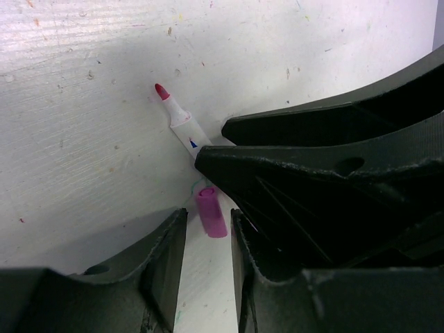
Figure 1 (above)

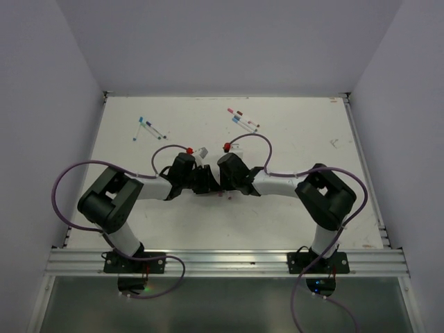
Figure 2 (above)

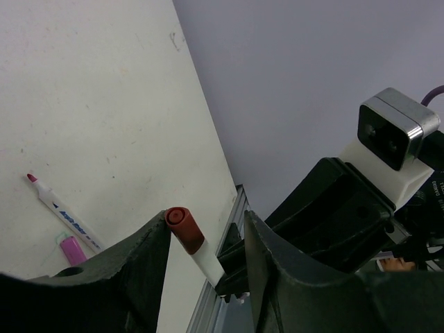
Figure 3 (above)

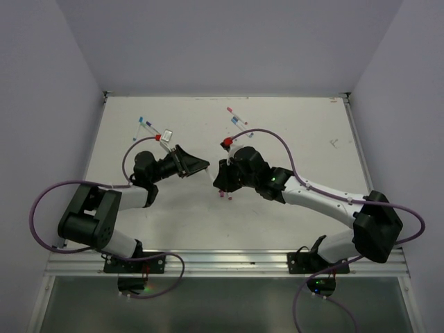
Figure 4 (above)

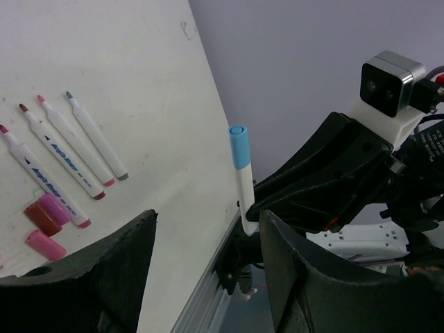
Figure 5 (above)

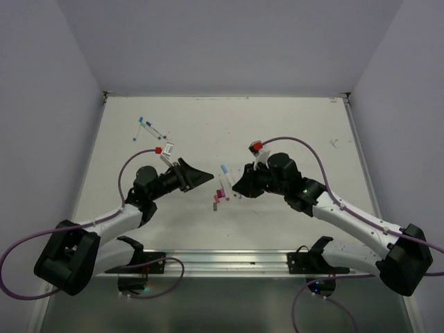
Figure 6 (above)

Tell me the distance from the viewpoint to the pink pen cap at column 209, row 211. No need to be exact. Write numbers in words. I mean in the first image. Six inches.
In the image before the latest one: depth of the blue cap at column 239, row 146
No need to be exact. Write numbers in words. Seven inches.
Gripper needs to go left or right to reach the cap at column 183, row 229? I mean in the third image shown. Left.
